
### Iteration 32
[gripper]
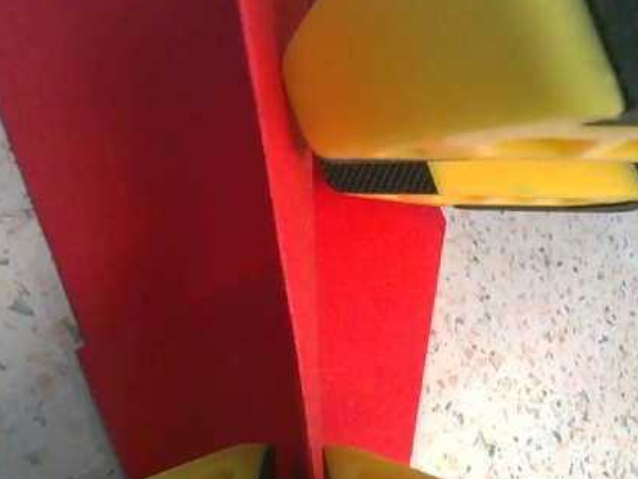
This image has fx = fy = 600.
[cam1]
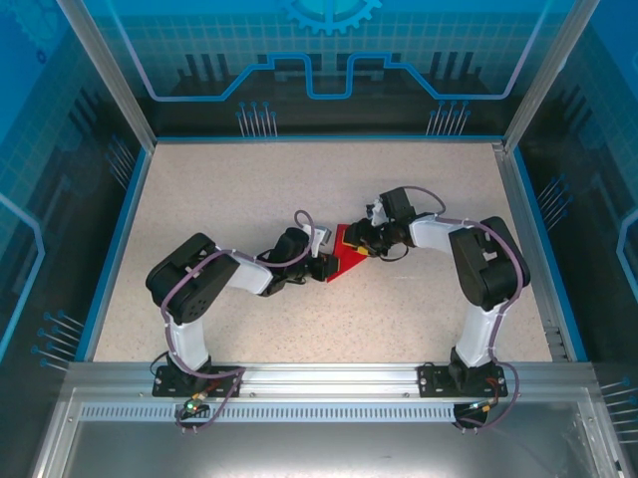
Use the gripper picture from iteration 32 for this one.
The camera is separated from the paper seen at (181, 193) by 11.4 cm.

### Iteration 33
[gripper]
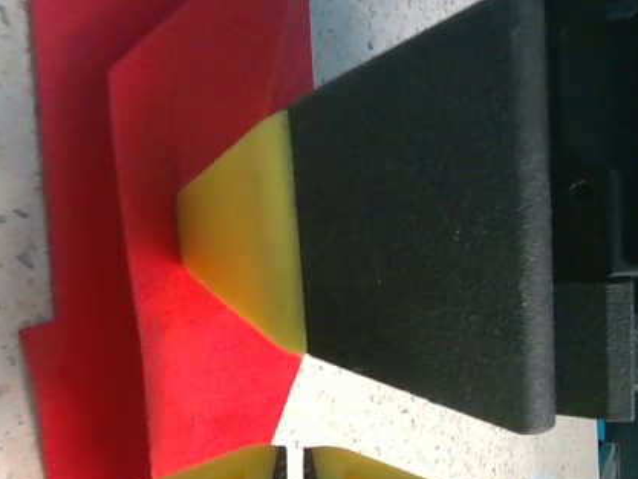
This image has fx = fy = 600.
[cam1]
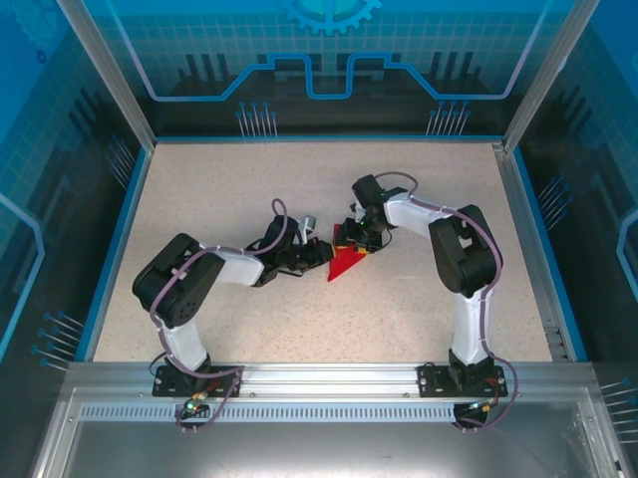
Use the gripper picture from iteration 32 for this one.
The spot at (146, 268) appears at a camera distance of 10.4 cm.
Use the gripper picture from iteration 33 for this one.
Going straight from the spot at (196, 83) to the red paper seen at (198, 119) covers 0.9 cm.
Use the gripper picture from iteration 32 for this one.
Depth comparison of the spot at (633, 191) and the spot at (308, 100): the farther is the spot at (633, 191).
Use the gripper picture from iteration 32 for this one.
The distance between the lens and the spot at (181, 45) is 12.4 cm.
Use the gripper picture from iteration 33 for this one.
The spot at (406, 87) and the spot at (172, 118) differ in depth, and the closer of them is the spot at (406, 87).
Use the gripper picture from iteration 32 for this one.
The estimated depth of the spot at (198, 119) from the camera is 12.2 cm.
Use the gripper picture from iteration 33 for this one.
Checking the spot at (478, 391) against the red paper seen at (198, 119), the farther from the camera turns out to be the red paper seen at (198, 119).
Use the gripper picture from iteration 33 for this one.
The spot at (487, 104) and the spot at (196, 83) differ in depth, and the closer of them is the spot at (487, 104).
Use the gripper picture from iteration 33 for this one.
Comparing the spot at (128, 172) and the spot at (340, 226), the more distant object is the spot at (128, 172).
